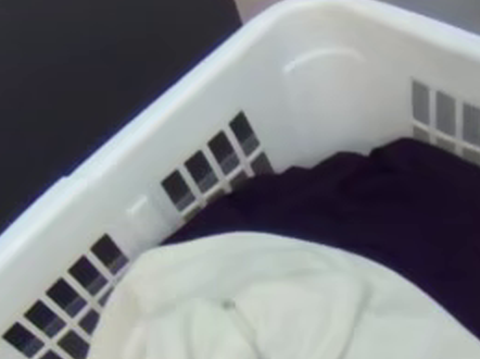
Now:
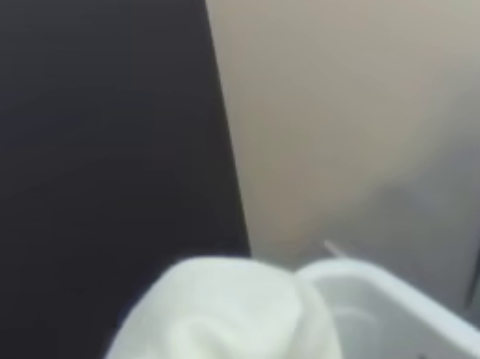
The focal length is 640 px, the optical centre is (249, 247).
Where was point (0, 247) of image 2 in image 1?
[2, 119]
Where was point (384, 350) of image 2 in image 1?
[374, 88]
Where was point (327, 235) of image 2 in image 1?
hidden
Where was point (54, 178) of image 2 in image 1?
[45, 40]
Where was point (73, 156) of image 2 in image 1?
[61, 14]
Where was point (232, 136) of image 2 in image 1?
out of view
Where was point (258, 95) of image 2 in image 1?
out of view
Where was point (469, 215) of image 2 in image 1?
out of view
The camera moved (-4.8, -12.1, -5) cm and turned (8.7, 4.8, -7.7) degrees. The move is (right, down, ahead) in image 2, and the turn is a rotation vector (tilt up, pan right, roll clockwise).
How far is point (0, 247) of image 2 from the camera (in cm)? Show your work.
Match in image 1: (2, 119)
Lens distortion: too large to triangulate
Estimated depth: about 102.9 cm
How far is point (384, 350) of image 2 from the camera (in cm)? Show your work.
Match in image 1: (374, 88)
Lens distortion: too large to triangulate
Estimated depth: about 51.8 cm
